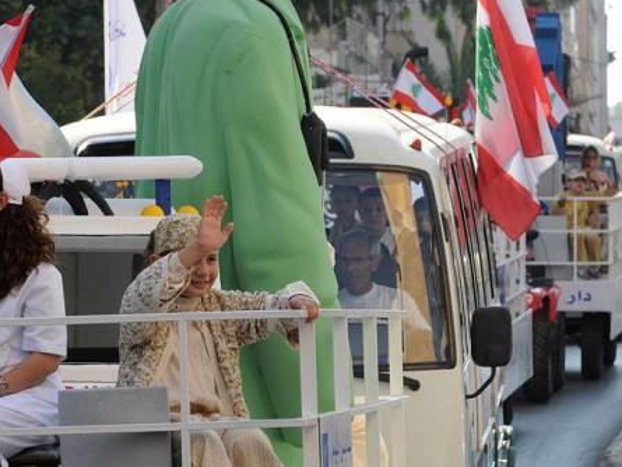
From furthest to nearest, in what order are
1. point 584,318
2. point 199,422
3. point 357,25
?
point 357,25 > point 584,318 > point 199,422

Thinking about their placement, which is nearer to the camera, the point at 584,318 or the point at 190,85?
the point at 190,85

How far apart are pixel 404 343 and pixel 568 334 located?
55.2 ft

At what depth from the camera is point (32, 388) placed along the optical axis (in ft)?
20.0

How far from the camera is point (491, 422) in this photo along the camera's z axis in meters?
10.9

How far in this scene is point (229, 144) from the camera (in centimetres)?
739

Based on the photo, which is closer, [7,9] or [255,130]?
[255,130]

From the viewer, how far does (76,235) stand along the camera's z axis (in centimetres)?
753

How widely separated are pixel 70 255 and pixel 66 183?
630 mm

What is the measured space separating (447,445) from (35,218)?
3249 millimetres

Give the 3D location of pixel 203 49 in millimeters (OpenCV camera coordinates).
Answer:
(-361, -617, 7611)

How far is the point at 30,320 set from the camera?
5207 millimetres

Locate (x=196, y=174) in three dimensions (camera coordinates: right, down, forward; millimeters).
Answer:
(-356, -185, 7042)

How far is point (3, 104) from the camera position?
8.96 metres

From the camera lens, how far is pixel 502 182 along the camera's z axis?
1324cm

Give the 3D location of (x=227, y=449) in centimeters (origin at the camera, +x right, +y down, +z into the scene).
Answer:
(-21, 53, 559)

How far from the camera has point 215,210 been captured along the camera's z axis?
19.0ft

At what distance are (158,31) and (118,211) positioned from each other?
0.68 meters

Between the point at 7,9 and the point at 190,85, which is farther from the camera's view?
the point at 7,9

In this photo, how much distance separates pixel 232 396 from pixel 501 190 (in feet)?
23.4

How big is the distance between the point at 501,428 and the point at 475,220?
1119mm

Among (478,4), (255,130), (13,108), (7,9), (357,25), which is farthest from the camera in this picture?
(357,25)

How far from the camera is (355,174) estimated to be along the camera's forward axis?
31.7ft
